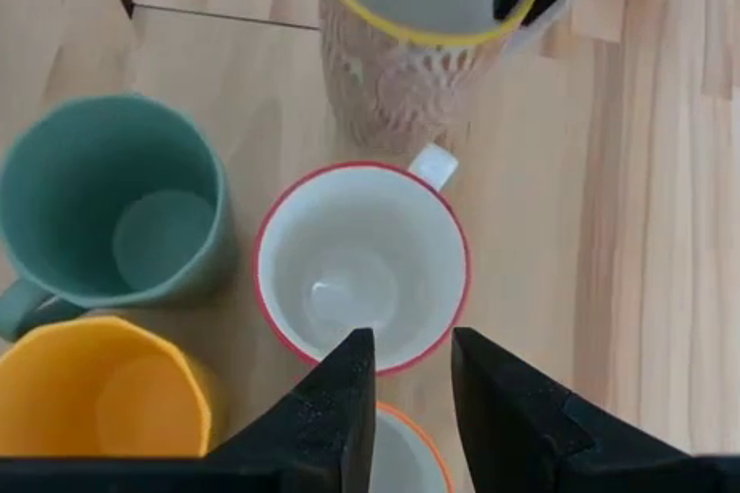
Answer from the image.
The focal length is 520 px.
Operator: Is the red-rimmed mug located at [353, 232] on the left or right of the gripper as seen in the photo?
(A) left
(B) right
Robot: (A)
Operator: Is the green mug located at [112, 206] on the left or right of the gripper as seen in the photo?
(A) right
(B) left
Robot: (B)
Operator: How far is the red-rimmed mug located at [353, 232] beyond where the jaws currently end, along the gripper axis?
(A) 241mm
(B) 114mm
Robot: (B)
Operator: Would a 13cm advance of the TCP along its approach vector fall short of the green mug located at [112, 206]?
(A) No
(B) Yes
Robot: (B)
